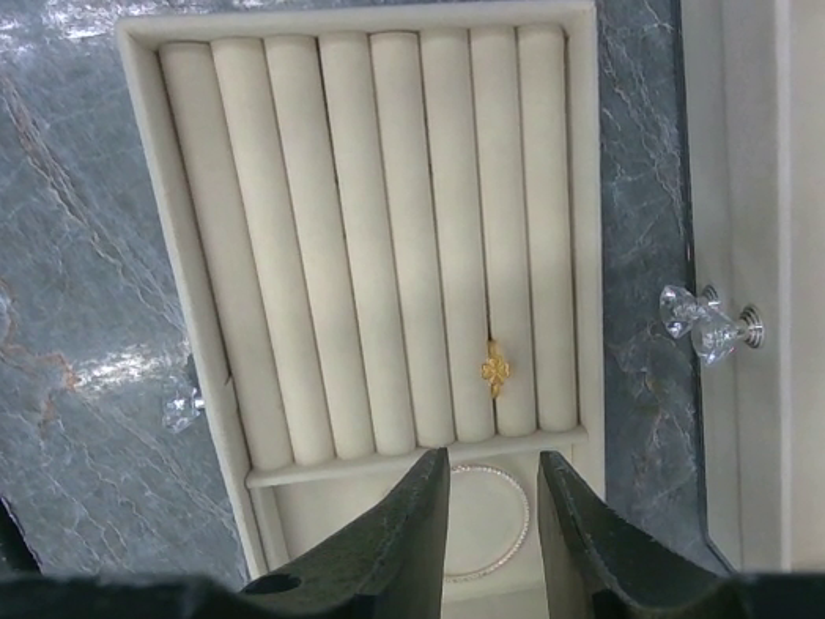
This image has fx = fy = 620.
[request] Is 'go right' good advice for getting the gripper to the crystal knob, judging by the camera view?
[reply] yes
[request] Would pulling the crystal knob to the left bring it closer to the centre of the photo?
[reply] yes
